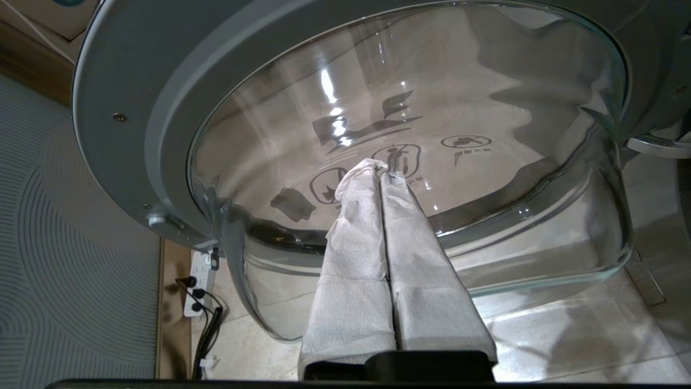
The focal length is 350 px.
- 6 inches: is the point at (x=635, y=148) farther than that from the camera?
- Yes.
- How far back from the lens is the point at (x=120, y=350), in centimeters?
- It's about 106.1 centimeters away.
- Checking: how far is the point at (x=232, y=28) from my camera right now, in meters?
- Its depth is about 0.184 meters.
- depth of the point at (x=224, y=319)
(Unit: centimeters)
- Roughly 111.7 centimeters from the viewpoint.
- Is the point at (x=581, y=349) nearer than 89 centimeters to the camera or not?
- Yes.
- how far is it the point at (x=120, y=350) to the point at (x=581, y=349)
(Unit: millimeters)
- I get 1214 millimeters.
